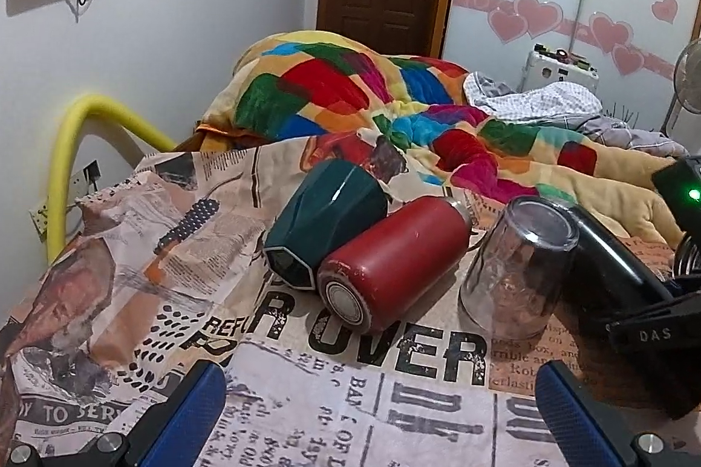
Operator: In the camera's view, which way would the red flask need to slide to line up with the yellow tube: left or right?
Robot: Left
Operator: Suppose the image is mirrored top-to-bottom; is the red flask then positioned higher in it than the yellow tube?
Robot: Yes
Operator: After rotating the frame by 180°, which direction from the yellow tube, left or right, would you look to find the red flask?
Robot: Left
Operator: If the camera fired its flash, would the yellow tube catch more of that light than the red flask?
Robot: No
